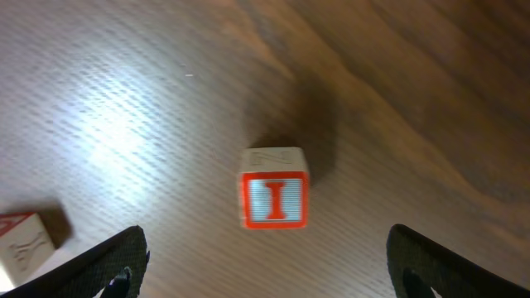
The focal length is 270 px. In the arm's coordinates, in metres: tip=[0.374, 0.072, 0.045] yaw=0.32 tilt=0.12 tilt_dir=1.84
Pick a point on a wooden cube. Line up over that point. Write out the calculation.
Wooden cube: at (273, 173)
Spot straight below the gripper: (262, 205)
Offset right in the picture ≈ 0.005 m
Offset up in the picture ≈ 0.015 m
Picture right, in the arm's axes = (cos(yaw), sin(yaw)) = (cos(0.32), sin(0.32)) = (0.949, 0.315)
Picture up, in the arm's axes = (-sin(yaw), cos(yaw)) = (-0.315, 0.949)
Move = offset right * picture right + offset up * picture up = 0.005 * (0.949, 0.315) + 0.015 * (-0.315, 0.949) = (0.000, 0.016) m
Target = tip + move = (0.374, 0.072) + (0.000, 0.016) = (0.374, 0.088) m
Distance to move = sqrt(0.000^2 + 0.016^2) = 0.016 m
Lined up before moving (within 0.02 m)? 0.016 < 0.02, so yes
